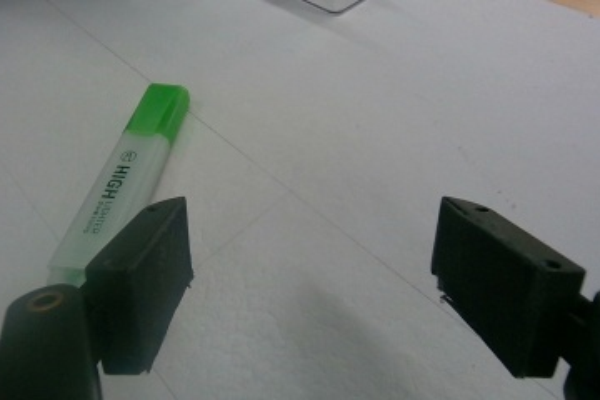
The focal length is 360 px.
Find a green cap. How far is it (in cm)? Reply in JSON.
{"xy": [160, 112], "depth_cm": 18.6}
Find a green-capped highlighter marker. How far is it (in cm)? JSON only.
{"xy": [119, 195], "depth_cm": 15.4}
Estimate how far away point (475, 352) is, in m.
0.14
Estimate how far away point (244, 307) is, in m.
0.14
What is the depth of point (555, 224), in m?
0.17
